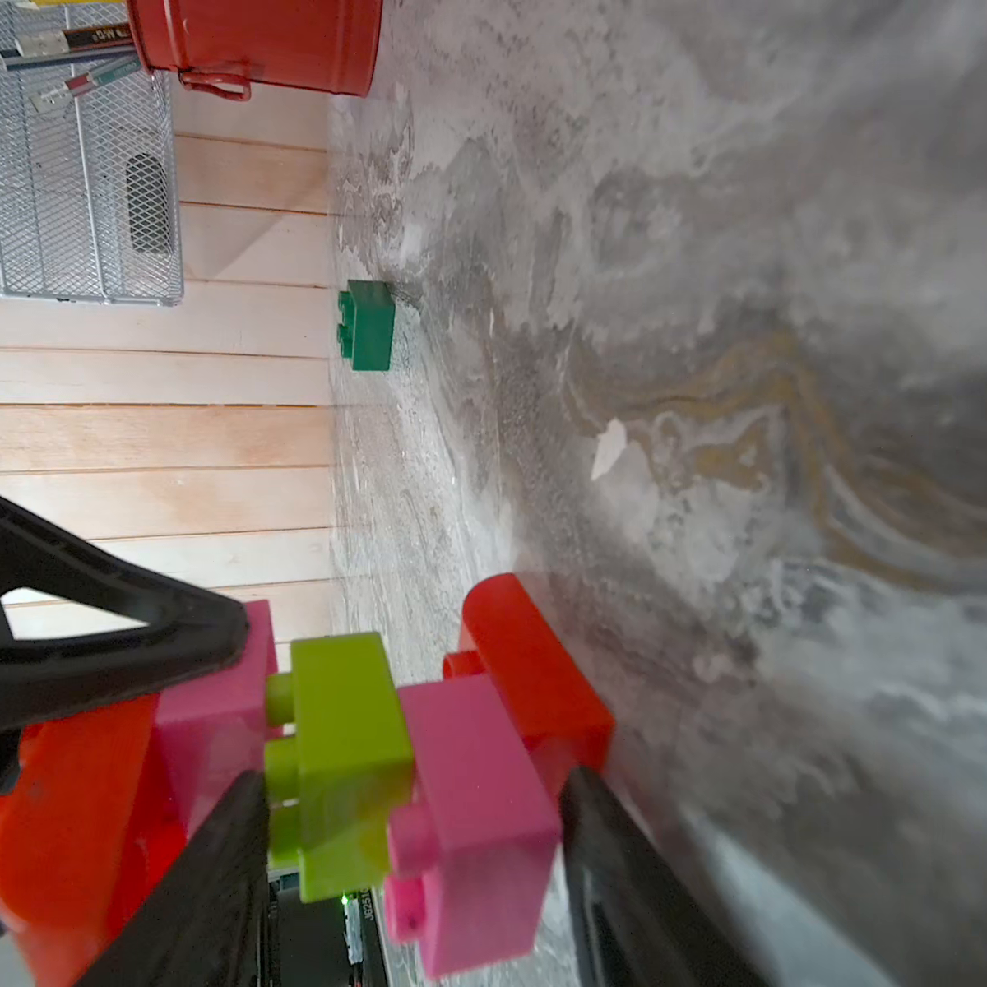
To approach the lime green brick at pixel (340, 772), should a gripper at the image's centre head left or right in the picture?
left
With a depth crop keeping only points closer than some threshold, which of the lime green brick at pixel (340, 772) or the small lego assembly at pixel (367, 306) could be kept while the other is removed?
the lime green brick
